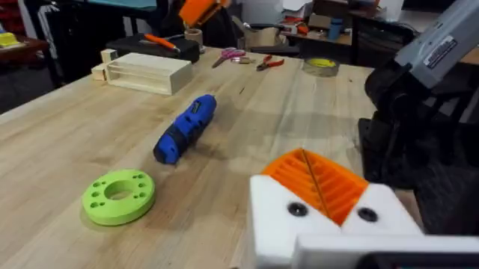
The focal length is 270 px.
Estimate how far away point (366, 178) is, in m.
0.420
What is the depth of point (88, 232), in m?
0.326
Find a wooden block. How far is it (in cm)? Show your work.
Location: (153, 74)
Endpoints: (106, 67), (190, 79)
Span in pixels = √((190 − 106)² + (79 − 67)²) = 85 px
Actual span ≈ 21.0 cm
Depth = focal length × actual span ÷ span in pixels = 270 × 21.0 ÷ 85 = 66.7 cm
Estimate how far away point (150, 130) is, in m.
0.521
